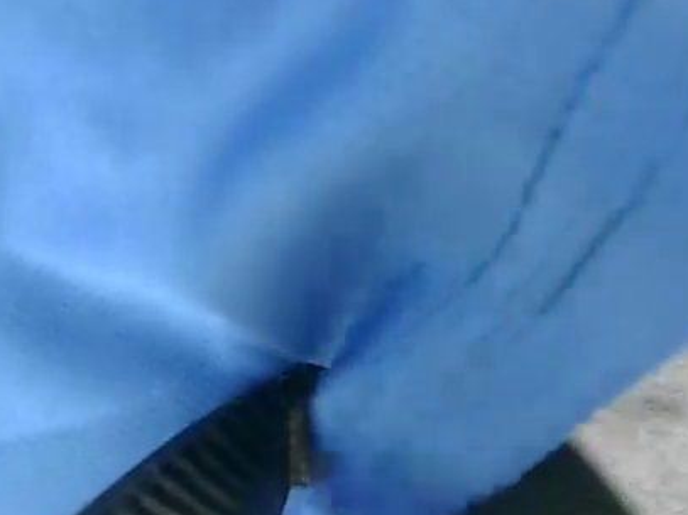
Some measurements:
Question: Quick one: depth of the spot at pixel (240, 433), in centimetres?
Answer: 11.1

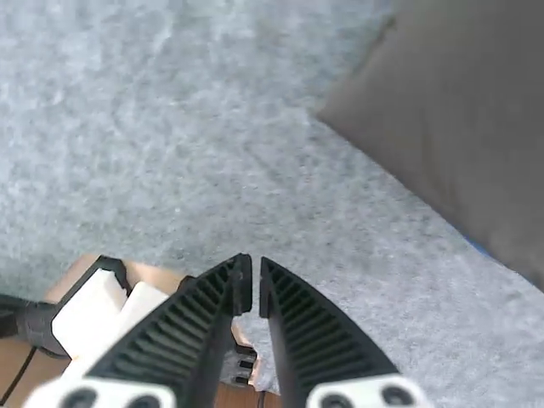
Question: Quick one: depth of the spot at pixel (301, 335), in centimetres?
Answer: 9.6

